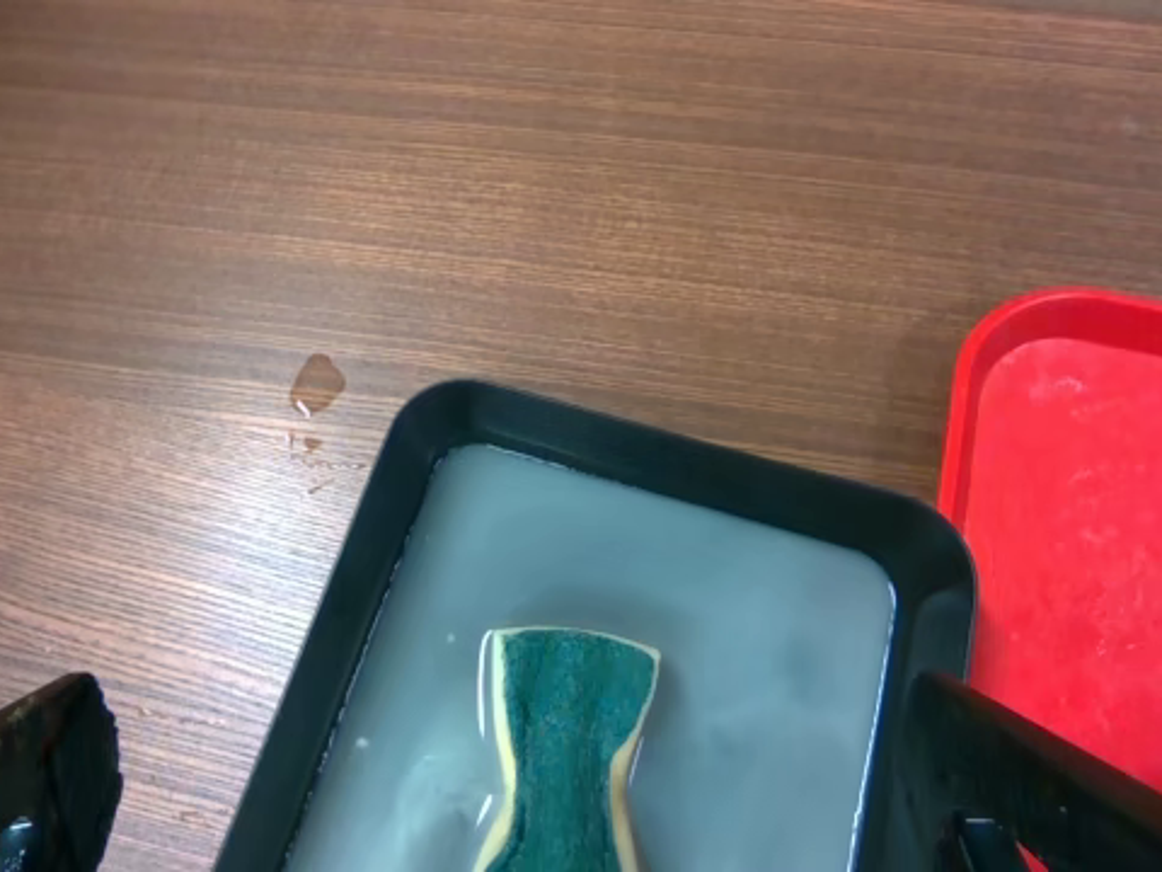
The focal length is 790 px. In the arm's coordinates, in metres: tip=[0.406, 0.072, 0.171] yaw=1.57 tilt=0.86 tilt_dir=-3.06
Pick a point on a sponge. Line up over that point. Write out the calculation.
Sponge: at (572, 677)
Spot straight below the gripper: (550, 749)
Gap right in the picture ≈ 0.007 m
Gap up in the picture ≈ 0.021 m
Picture right, in the arm's axes = (cos(yaw), sin(yaw)) = (cos(1.57), sin(1.57)) = (0.001, 1.000)
Picture up, in the arm's axes = (-sin(yaw), cos(yaw)) = (-1.000, 0.001)
Move = gap right * picture right + gap up * picture up = 0.007 * (0.001, 1.000) + 0.021 * (-1.000, 0.001) = (-0.021, 0.007) m
Target = tip + move = (0.406, 0.072) + (-0.021, 0.007) = (0.385, 0.079) m
Length of the move = sqrt((-0.021)^2 + 0.007^2) = 0.022 m
Lined up to begin with (within 0.02 m)? 0.022 >= 0.02, so no
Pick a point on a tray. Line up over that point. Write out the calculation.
Tray: at (1112, 463)
Spot straight below the gripper: (550, 749)
Gap right in the picture ≈ 0.202 m
Gap up in the picture ≈ 0.095 m
Picture right, in the arm's axes = (cos(yaw), sin(yaw)) = (cos(1.57), sin(1.57)) = (0.001, 1.000)
Picture up, in the arm's axes = (-sin(yaw), cos(yaw)) = (-1.000, 0.001)
Move = gap right * picture right + gap up * picture up = 0.202 * (0.001, 1.000) + 0.095 * (-1.000, 0.001) = (-0.095, 0.202) m
Target = tip + move = (0.406, 0.072) + (-0.095, 0.202) = (0.311, 0.274) m
Length of the move = sqrt((-0.095)^2 + 0.202^2) = 0.223 m
Lined up to begin with (within 0.02 m)? 0.223 >= 0.02, so no
